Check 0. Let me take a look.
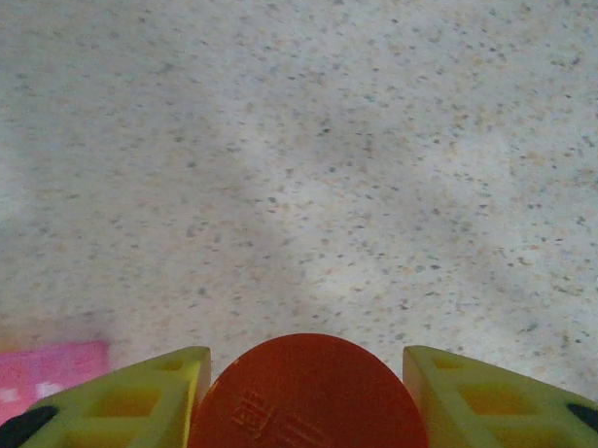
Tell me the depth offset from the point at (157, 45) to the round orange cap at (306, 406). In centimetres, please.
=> Roughly -14.7 centimetres.
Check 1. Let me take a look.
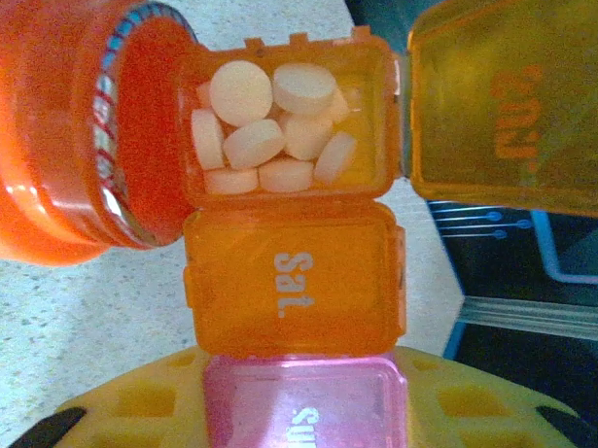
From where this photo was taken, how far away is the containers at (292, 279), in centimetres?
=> Roughly 6.9 centimetres.
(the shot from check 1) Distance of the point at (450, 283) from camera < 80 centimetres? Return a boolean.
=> True
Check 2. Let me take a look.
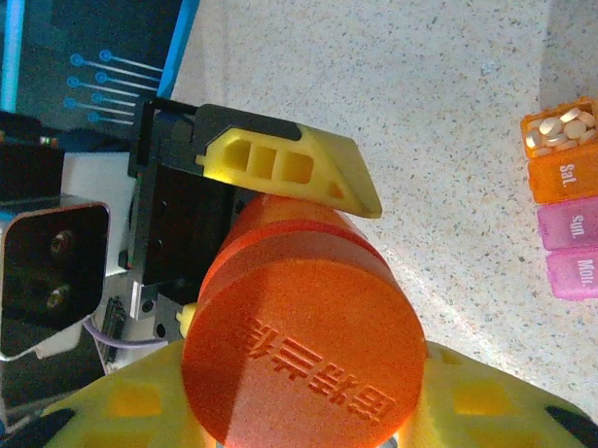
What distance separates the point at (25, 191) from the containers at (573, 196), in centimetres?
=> Roughly 26.1 centimetres.
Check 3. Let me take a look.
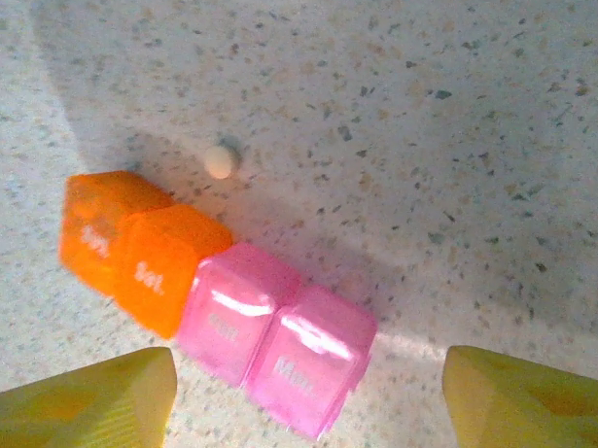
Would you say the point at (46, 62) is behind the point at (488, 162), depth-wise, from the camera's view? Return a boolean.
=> True
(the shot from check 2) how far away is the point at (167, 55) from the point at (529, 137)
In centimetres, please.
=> Roughly 62.5 centimetres.
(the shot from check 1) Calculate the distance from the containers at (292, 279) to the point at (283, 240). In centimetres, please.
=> Roughly 0.7 centimetres.
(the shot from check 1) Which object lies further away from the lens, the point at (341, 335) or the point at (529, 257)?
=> The point at (529, 257).
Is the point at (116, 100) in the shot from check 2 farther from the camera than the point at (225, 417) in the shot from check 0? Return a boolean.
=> True
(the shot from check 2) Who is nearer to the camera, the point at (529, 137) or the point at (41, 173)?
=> The point at (41, 173).
